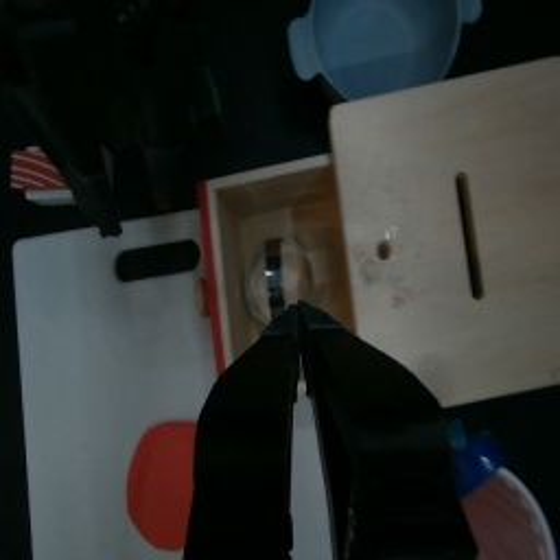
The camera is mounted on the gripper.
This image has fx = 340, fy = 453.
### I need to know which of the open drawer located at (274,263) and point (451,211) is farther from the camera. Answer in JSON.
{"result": "open drawer located at (274,263)"}

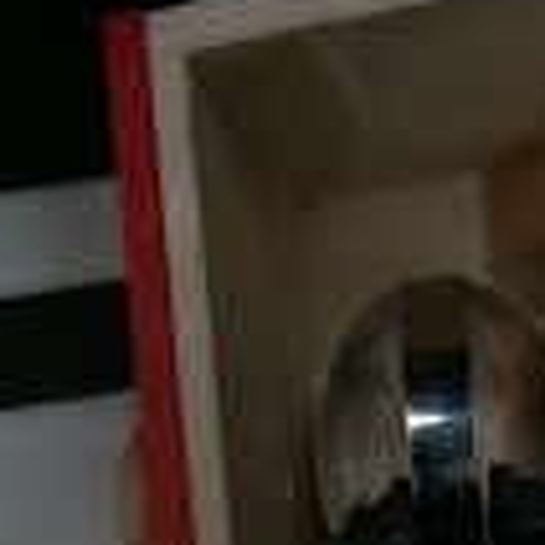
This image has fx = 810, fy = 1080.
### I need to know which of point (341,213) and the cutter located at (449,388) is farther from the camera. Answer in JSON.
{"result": "point (341,213)"}

